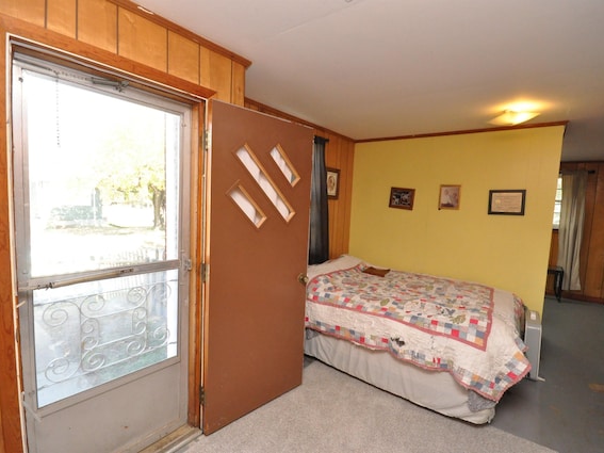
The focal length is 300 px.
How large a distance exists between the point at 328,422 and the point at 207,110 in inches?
86.2

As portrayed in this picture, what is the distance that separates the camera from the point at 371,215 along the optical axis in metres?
4.23

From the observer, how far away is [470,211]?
11.3ft

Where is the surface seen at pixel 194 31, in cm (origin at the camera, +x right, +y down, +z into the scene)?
(-59, -107, 168)

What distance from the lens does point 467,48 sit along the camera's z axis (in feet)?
5.44

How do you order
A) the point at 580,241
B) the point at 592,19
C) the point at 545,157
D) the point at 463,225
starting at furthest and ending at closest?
1. the point at 580,241
2. the point at 463,225
3. the point at 545,157
4. the point at 592,19

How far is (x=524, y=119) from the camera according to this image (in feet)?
8.20

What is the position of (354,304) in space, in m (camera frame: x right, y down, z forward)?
(0.46, 0.68, 2.61)

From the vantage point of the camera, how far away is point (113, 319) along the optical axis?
170 centimetres

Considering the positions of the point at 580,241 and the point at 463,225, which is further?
the point at 580,241

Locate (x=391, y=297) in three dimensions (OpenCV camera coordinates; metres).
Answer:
(0.81, 0.64, 2.66)

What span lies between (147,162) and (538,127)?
141 inches

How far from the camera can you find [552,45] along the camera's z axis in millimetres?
1568

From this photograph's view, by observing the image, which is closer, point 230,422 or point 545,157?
point 230,422

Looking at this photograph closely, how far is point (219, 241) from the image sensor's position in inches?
73.4

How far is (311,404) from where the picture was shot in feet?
7.40

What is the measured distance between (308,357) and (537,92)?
118 inches

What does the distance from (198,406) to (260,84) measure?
7.79 feet

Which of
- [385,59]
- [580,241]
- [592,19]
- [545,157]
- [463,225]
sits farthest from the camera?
[580,241]

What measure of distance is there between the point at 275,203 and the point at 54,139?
121 centimetres

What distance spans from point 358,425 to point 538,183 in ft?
9.50

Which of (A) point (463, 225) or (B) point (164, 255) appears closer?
(B) point (164, 255)

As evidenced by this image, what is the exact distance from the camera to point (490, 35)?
4.99ft
